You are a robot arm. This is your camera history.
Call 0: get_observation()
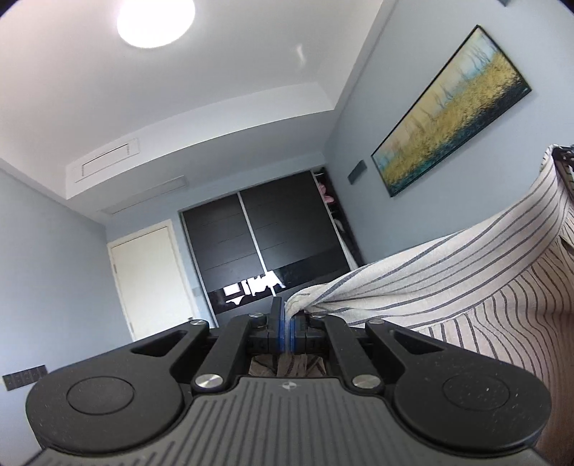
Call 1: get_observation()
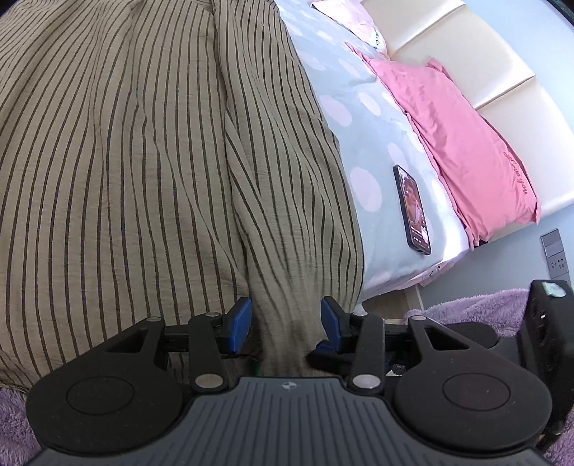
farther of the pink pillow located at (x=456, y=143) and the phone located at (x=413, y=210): The pink pillow
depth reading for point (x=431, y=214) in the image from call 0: 1.60 m
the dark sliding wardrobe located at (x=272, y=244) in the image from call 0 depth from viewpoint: 2.83 m
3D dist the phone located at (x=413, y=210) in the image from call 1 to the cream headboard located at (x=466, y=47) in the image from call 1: 0.93 m
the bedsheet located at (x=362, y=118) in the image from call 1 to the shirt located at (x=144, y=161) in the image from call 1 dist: 0.41 m
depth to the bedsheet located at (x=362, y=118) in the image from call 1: 0.45 m
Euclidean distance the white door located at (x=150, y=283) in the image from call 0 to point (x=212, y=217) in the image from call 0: 0.97 m
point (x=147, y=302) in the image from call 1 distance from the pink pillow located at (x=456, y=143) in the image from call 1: 0.79 m
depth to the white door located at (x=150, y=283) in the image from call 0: 2.53 m
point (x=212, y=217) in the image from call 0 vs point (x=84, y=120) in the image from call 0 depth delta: 1.36 m
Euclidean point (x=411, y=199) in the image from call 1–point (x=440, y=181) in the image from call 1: 0.29 m
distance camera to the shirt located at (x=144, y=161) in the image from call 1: 0.17 m
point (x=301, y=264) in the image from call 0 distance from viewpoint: 2.84 m
